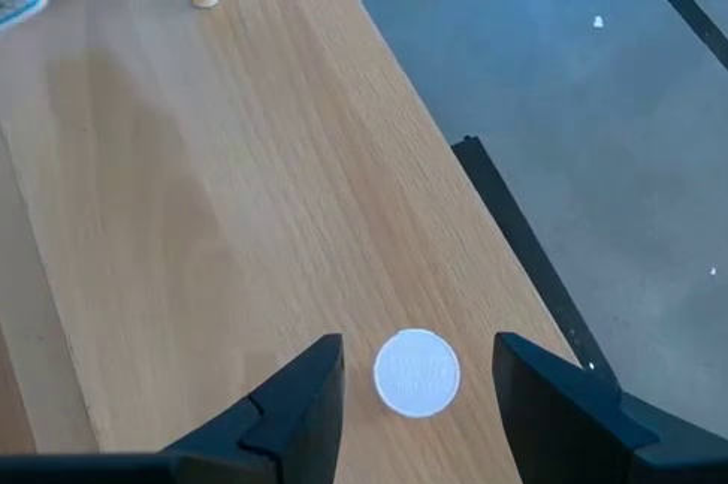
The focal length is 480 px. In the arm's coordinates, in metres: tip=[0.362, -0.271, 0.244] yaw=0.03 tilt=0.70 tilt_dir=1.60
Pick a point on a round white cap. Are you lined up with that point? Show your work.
Round white cap: at (417, 371)
Where the gripper would land if it went straight down: (417, 375)
Error right in the image ≈ 0.000 m
Error up in the image ≈ 0.001 m
Image right, in the arm's axes = (cos(yaw), sin(yaw)) = (cos(0.03), sin(0.03)) = (1.000, 0.030)
Image up, in the arm's axes = (-sin(yaw), cos(yaw)) = (-0.030, 1.000)
Move = error right · image right + error up · image up = 0.000 · (1.000, 0.030) + 0.001 · (-0.030, 1.000) = (0.000, 0.001) m
New position = tip + move = (0.362, -0.271) + (0.000, 0.001) = (0.362, -0.270) m
Distance to move = √(0.000² + 0.001²) = 0.001 m
Lined up (within 0.02 m)? 0.001 < 0.02, so yes
